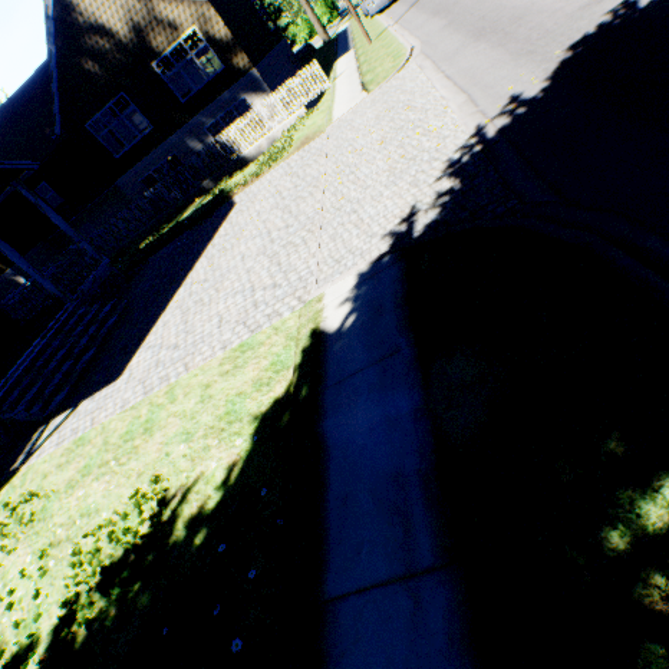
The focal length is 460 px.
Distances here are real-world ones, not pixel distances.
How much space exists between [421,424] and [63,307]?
14.3 meters

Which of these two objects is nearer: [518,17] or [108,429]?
[108,429]

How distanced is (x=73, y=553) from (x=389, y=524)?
4.74m

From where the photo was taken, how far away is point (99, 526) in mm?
6119

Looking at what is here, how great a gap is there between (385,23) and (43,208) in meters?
20.1

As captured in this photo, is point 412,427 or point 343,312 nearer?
point 412,427

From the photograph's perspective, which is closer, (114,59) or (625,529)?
(625,529)

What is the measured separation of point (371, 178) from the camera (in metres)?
9.06

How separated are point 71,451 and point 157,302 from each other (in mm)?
4856

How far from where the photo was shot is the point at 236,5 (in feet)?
83.7

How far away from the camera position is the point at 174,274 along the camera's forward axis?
13496 mm

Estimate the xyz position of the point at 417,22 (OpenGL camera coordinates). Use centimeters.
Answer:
(357, 1347, -1949)

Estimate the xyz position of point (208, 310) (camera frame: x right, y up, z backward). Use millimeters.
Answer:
(-2571, 490, -9519)

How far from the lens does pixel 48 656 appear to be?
4991 mm

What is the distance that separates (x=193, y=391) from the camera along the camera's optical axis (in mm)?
7359

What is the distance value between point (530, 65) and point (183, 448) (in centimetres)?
884

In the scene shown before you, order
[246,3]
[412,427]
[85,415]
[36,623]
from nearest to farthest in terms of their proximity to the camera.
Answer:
1. [412,427]
2. [36,623]
3. [85,415]
4. [246,3]

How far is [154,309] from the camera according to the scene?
12147 millimetres

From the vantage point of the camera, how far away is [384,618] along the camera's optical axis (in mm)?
3001

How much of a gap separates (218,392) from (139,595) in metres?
2.71

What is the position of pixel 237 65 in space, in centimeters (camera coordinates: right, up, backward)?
(-473, 1317, -2244)

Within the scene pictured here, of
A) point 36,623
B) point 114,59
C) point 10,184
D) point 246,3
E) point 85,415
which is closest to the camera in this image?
point 36,623

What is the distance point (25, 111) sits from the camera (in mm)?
31719
